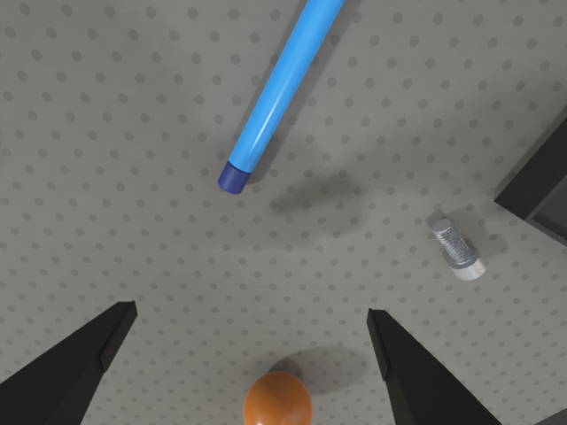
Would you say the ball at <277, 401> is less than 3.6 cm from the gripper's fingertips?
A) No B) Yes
A

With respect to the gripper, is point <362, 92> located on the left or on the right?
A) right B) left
A

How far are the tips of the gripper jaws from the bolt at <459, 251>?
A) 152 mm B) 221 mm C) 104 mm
C

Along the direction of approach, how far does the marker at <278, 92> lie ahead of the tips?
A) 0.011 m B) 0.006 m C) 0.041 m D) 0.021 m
C

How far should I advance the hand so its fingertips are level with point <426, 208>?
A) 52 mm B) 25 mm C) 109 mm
A

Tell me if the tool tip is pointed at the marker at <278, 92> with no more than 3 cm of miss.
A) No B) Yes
A

